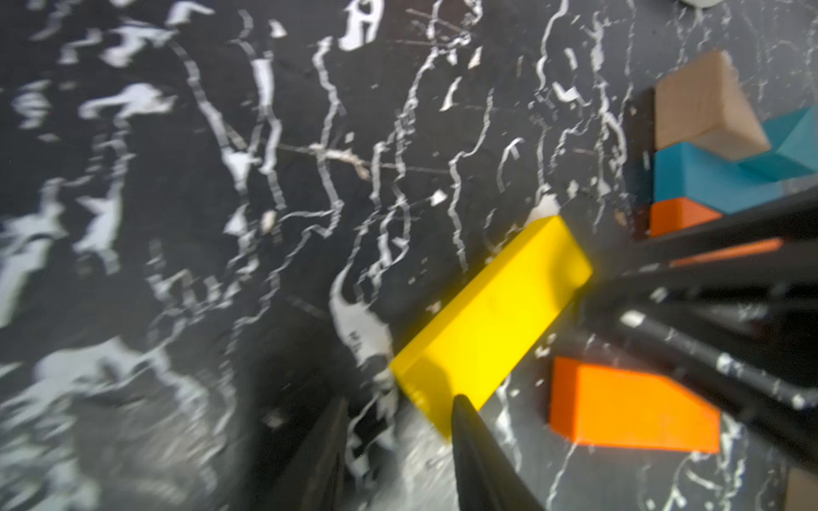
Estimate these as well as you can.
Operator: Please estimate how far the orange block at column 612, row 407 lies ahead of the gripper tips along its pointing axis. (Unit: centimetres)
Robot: Something like 1.6 cm.
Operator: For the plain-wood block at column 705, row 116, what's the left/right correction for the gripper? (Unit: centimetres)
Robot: Looks like 15.4 cm right.
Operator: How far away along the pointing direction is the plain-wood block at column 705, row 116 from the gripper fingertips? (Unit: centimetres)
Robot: 9.4 cm or so.
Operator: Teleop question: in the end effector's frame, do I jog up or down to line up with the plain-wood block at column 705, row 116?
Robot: Go up.
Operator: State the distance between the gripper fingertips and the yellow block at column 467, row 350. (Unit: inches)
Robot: 1.1 in from the fingertips.
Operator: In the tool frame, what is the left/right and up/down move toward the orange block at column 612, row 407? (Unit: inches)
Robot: Shift 3.5 in right and 0.8 in down.
